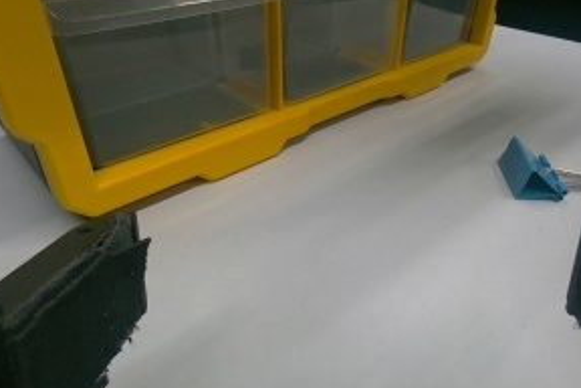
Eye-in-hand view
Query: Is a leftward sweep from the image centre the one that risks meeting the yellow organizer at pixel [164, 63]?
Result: Yes
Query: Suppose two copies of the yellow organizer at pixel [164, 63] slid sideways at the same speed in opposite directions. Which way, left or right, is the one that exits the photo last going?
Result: Right
